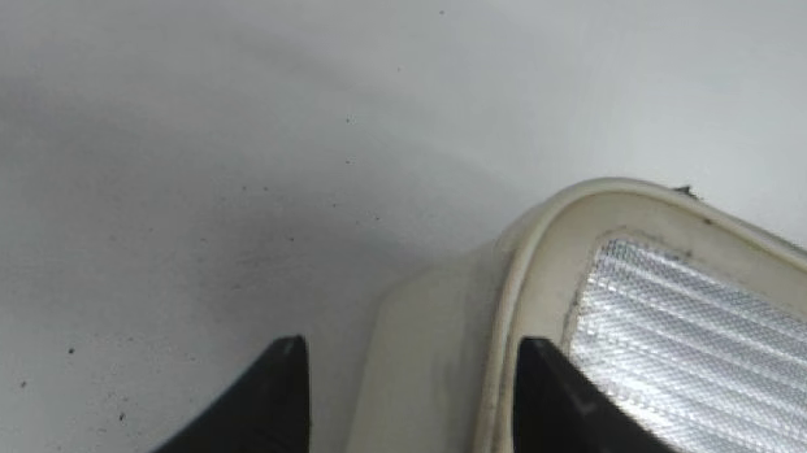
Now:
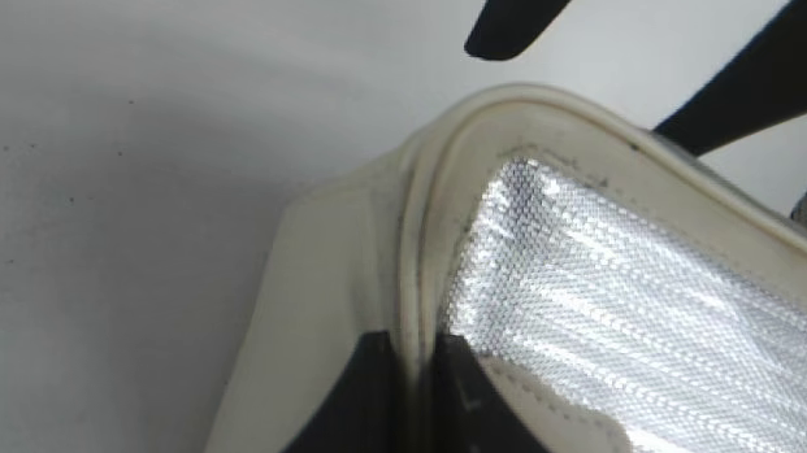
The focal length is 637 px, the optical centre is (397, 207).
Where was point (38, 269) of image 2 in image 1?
[270, 302]
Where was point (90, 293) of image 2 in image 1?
[308, 329]
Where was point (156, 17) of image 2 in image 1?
[383, 101]
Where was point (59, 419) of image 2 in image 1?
hidden
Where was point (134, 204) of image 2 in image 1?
[350, 256]
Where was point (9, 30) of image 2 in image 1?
[270, 99]
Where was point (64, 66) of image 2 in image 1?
[309, 134]
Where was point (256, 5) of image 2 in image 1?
[462, 100]
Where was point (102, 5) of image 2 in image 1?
[343, 87]
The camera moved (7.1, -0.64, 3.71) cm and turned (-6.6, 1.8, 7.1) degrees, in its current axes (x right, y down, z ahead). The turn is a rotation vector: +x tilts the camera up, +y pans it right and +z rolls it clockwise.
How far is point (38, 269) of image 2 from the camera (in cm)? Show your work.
In image 1: (270, 302)
Lens distortion: small
Corrected for the turn = (270, 302) rotated by (6.6, -1.8, -7.1) degrees = (259, 245)
Parallax in x = 259 − 38 = 221 px
Pixels from centre = 259 − 397 = -138 px
Depth = (focal length × move right − pixels from centre × move ahead) / parallax = (637 × 7.1 − (-138) × 3.71) / 221 = (4522.7 − (-511.98)) / 221 = 5034.68 / 221 = 22.8 cm
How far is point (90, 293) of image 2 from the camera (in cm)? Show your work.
In image 1: (308, 329)
Lens distortion: small
Corrected for the turn = (308, 329) rotated by (6.6, -1.8, -7.1) degrees = (300, 266)
Parallax in x = 300 − 90 = 210 px
Pixels from centre = 300 − 397 = -97 px
Depth = (focal length × move right − pixels from centre × move ahead) / parallax = (637 × 7.1 − (-97) × 3.71) / 210 = (4522.7 − (-359.87)) / 210 = 4882.57 / 210 = 23.3 cm
